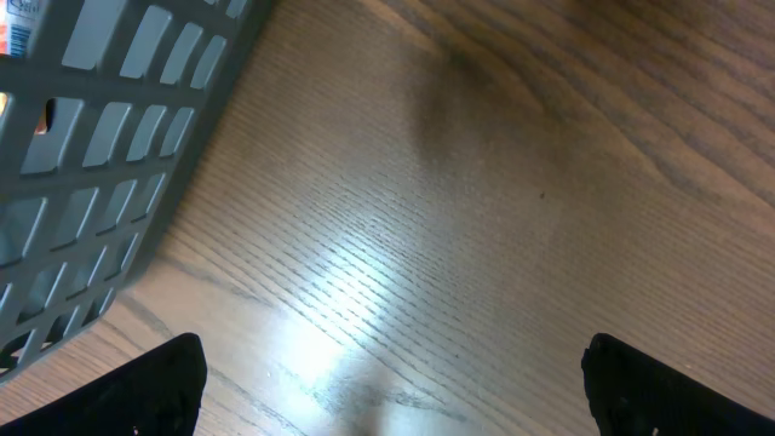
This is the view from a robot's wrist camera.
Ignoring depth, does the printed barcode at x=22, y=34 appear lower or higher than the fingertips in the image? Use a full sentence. The printed barcode at x=22, y=34 is higher in the image.
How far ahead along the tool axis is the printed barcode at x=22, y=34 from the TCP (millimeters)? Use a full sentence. In the pointing direction, the distance still to close between the jaws and the printed barcode at x=22, y=34 is 39 mm.
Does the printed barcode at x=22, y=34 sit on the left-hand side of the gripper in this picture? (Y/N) Y
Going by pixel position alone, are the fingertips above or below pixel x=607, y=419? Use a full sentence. The fingertips appear above pixel x=607, y=419 in the 2D image.
